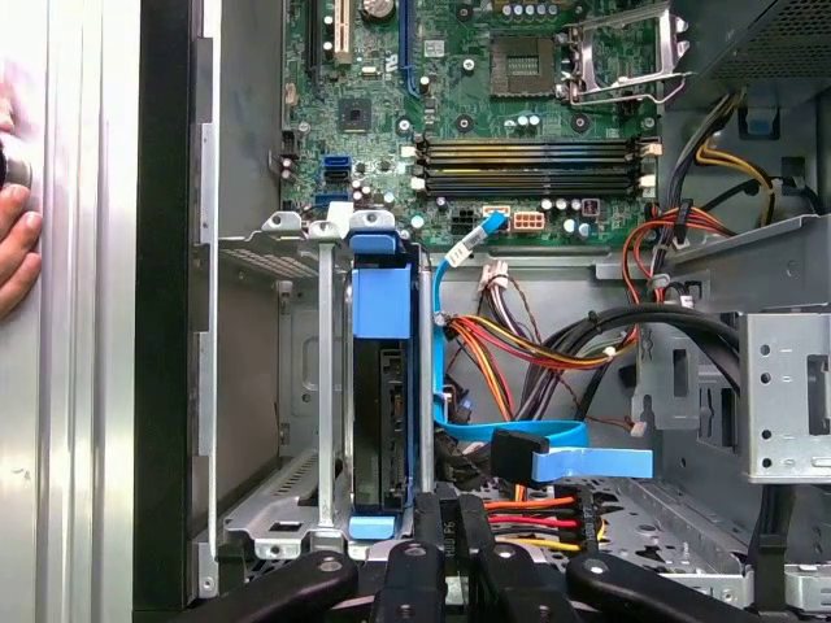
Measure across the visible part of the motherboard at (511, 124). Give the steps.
True span ≈ 24.5 cm
Endpoints: (283, 124), (657, 124)
Span in pixels = 657 − 283 = 374 px
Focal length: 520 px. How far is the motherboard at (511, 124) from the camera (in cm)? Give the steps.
Distance from the camera = focal length × true span / span in pixels = 520 × 24.5 / 374 = 34.1 cm
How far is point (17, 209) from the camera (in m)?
0.350
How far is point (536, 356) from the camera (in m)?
0.272
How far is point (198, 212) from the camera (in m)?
0.186
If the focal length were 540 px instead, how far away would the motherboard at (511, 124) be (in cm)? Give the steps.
Distance from the camera = focal length × true span / span in pixels = 540 × 24.5 / 374 = 35.4 cm
